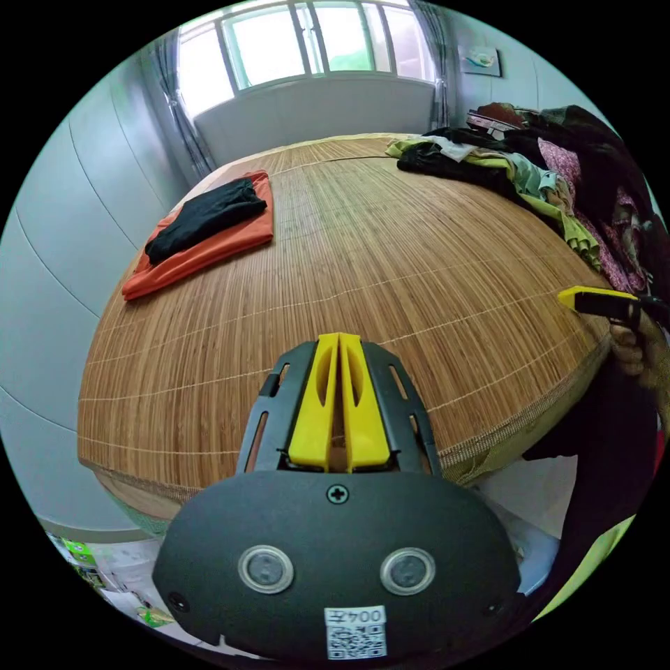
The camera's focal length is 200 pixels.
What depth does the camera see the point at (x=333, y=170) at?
About 16.6 in
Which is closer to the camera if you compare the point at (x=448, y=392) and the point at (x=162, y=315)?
The point at (x=448, y=392)
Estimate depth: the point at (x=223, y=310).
About 8.2 in
